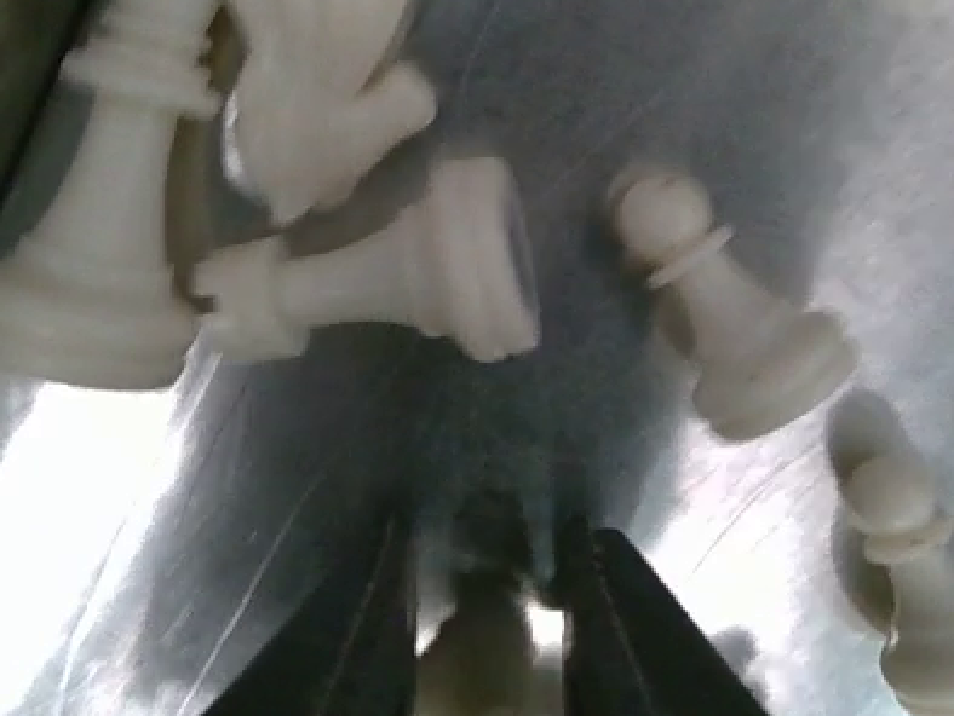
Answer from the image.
does the gripper need to shift left to line up with the cream-white pawn at column 771, row 359
Options: No | Yes
-> No
In the wrist cam view, is the cream-white pawn at column 771, row 359 up or down from where the gripper points, and by how much?
Options: up: 2 centimetres | down: 2 centimetres
-> up: 2 centimetres
